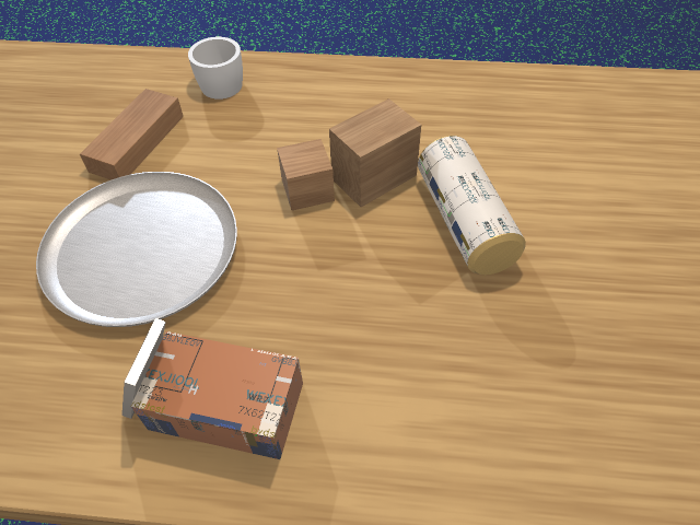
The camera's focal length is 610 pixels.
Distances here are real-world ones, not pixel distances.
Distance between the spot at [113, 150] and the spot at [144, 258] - 131 millimeters
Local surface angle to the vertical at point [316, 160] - 90 deg
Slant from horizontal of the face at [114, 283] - 0 deg
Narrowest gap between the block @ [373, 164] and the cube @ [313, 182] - 5 millimeters
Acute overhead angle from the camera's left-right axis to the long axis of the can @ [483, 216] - 74 deg
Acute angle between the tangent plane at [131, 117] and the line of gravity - 90 deg
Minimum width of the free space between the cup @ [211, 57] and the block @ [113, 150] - 37 millimeters
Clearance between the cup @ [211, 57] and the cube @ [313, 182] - 145 millimeters
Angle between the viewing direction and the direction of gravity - 37 deg
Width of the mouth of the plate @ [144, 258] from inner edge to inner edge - 177 millimeters
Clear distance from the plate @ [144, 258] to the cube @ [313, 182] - 54 millimeters
